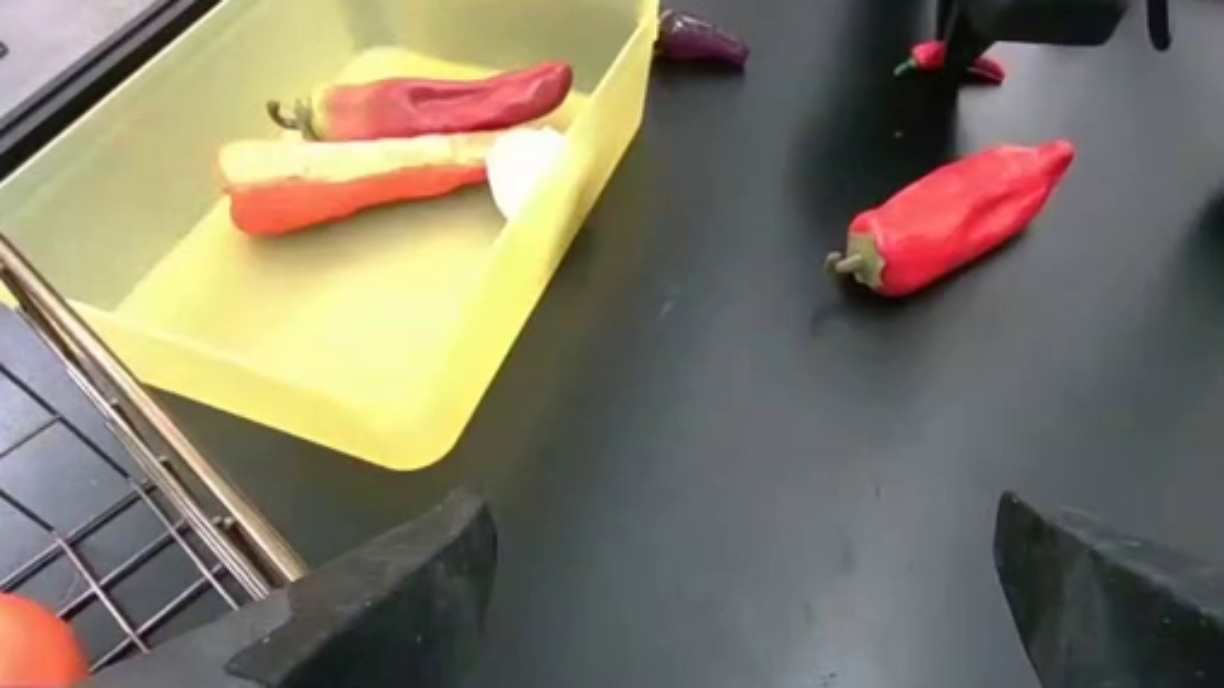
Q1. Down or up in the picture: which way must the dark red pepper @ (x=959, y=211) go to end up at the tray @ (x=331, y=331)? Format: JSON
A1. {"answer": "down"}

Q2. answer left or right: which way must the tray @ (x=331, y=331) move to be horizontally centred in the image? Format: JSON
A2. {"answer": "right"}

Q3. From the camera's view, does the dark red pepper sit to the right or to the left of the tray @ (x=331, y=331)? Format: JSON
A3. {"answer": "right"}

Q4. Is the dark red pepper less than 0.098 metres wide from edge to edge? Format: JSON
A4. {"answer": true}

